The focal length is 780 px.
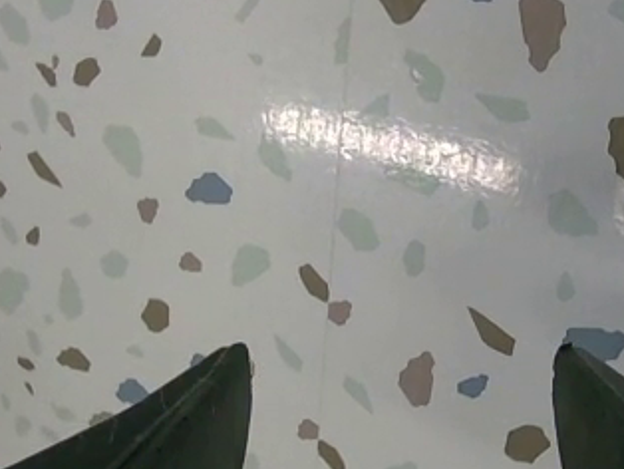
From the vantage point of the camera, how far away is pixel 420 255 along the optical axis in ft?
0.768

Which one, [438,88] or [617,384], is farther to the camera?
[438,88]

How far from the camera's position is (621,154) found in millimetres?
194

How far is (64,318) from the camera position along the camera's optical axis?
0.331 m

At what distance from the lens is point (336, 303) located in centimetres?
25.6

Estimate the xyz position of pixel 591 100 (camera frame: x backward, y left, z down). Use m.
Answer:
(-0.194, -0.071, -0.034)

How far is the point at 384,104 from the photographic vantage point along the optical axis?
0.226m

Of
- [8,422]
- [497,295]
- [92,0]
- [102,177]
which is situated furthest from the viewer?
[8,422]

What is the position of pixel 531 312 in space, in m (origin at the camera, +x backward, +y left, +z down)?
(-0.220, -0.063, 0.023)

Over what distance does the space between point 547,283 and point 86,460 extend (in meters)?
0.154

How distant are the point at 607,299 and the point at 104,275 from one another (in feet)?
0.624

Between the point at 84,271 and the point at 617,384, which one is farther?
the point at 84,271

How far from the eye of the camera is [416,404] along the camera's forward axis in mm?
251

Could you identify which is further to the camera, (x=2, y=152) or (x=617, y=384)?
(x=2, y=152)

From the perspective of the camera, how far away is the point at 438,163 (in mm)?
222

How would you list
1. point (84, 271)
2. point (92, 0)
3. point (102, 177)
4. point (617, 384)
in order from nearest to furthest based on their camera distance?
1. point (617, 384)
2. point (92, 0)
3. point (102, 177)
4. point (84, 271)

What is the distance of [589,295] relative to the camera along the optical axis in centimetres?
20.9

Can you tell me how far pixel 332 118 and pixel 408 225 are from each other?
1.54 inches

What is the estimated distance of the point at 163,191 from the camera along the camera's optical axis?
281 millimetres

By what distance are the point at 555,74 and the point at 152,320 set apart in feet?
0.587

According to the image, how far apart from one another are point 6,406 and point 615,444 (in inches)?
13.04

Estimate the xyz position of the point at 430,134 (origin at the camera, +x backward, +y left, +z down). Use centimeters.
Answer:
(-22.1, -3.4, -2.8)

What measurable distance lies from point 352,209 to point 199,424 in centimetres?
13.7
